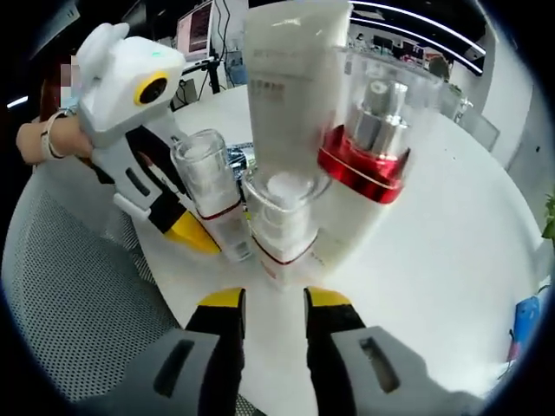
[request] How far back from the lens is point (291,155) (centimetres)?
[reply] Depth: 8.7 centimetres.
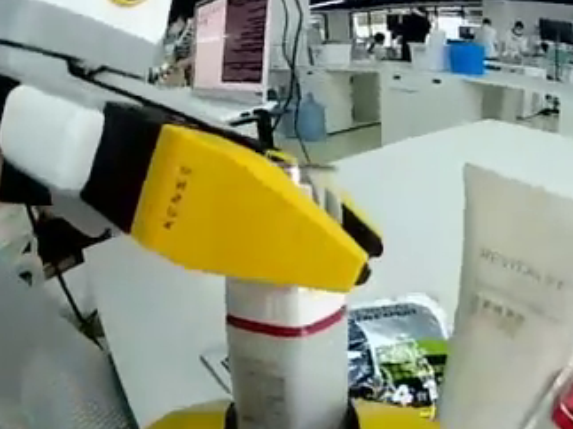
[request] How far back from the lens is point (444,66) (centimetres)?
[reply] Depth: 262.8 centimetres.
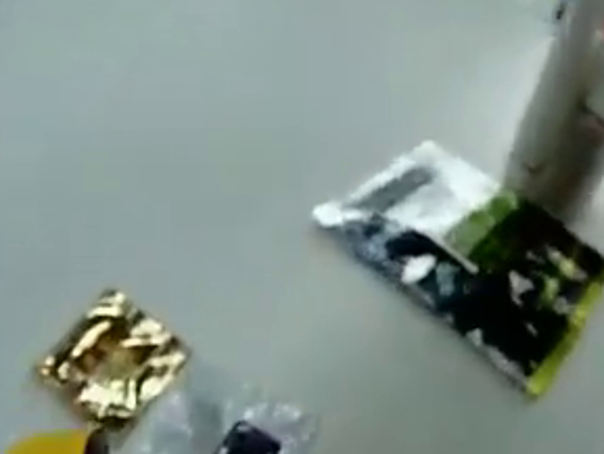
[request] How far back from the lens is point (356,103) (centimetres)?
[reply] Depth: 35.1 centimetres.
